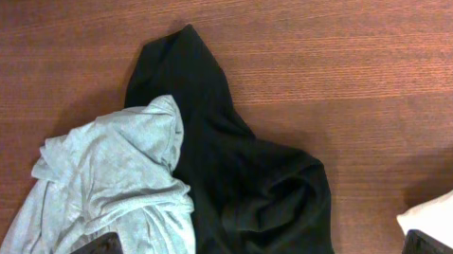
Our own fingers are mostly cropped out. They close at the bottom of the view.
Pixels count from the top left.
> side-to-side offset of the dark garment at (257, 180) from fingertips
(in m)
About 0.007 meters left.
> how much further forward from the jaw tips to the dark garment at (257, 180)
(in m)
Roughly 0.178 meters.
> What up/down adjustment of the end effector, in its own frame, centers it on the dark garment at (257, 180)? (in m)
Shift 0.095 meters down.
